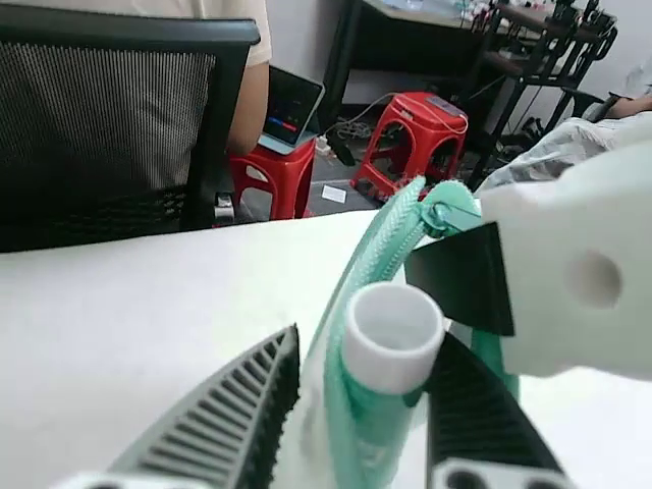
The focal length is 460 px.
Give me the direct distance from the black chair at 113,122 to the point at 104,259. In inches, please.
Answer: Around 6.4 inches, point to point.
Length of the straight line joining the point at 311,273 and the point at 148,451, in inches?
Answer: It comes to 14.2 inches.
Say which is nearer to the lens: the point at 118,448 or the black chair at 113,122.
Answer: The point at 118,448, I think.
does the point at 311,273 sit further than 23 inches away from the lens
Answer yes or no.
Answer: no
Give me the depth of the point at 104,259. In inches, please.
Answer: Roughly 15.7 inches from the viewpoint.
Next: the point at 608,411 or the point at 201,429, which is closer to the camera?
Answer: The point at 201,429 is nearer.
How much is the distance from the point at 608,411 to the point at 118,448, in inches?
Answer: About 15.3 inches, straight-line.
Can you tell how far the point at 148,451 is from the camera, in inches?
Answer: The depth is 3.3 inches.
